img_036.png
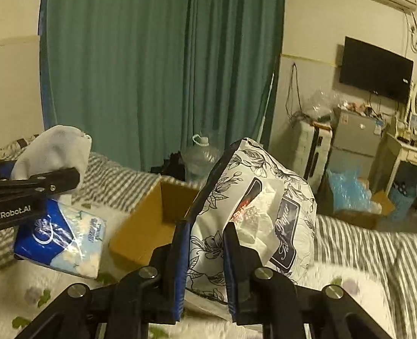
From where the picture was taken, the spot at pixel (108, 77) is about 128.7 cm away.
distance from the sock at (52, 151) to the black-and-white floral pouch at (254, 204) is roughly 16.5 cm
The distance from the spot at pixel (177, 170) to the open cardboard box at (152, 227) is 163.0 cm.
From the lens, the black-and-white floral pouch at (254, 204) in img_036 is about 13.9 cm away.
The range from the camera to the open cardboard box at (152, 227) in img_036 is 45.6 cm.
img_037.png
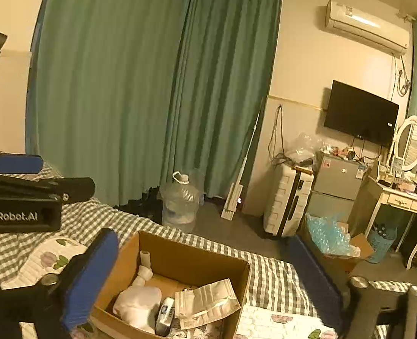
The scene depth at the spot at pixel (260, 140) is 214.2 cm.
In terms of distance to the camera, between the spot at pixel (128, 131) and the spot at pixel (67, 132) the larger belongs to the spot at pixel (128, 131).
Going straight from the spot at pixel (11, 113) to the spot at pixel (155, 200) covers 150.1 cm.
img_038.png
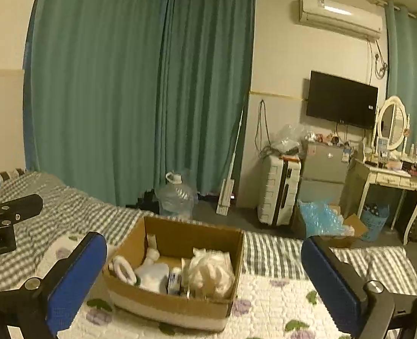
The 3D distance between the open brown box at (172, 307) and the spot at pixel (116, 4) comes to 182.4 cm.
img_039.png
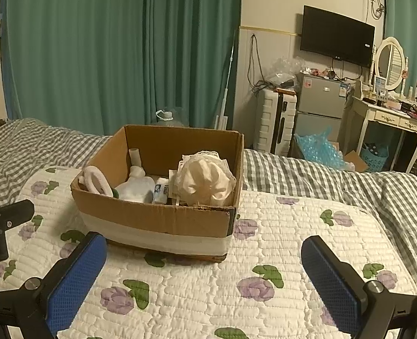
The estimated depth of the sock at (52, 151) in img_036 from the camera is 16.6 cm.
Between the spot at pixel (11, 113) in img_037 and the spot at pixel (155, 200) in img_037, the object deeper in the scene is the spot at pixel (155, 200) in img_037.
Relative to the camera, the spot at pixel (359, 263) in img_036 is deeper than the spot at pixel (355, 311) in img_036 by 39.0 cm.
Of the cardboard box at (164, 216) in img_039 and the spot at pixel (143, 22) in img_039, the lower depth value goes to the cardboard box at (164, 216) in img_039.
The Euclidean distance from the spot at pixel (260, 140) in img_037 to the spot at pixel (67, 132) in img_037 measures 162.7 cm.
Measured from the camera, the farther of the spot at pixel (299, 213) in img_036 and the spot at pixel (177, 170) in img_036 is the spot at pixel (177, 170) in img_036.
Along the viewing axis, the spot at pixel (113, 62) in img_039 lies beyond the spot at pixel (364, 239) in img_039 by 125.1 cm.
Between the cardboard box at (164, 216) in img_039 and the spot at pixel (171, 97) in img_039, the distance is 218.4 cm.
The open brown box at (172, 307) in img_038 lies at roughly 31.7 cm from the camera.
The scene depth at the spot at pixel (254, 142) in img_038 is 222.8 cm.
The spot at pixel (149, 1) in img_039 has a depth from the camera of 176.8 cm.
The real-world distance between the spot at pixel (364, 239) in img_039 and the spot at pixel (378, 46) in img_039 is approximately 221.5 cm.
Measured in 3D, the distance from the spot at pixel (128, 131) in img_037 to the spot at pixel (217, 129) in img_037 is 89.8 cm.
